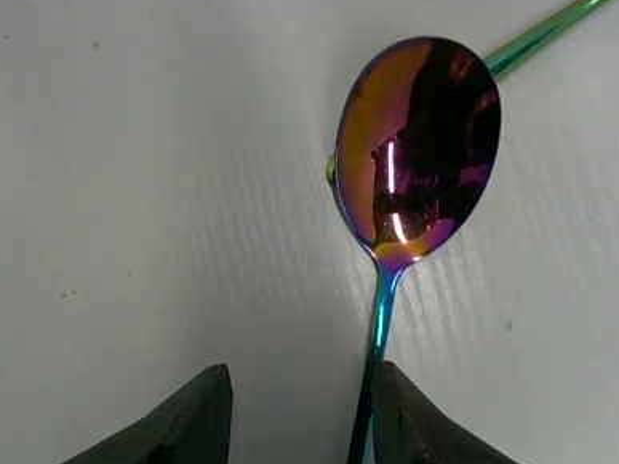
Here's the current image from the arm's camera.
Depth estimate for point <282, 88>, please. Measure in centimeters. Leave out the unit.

17.4

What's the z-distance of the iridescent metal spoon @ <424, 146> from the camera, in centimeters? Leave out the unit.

14.7

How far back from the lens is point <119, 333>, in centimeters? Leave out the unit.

16.5

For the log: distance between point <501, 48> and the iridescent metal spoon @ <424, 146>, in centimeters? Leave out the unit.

4.6

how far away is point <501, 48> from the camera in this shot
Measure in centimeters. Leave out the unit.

17.3

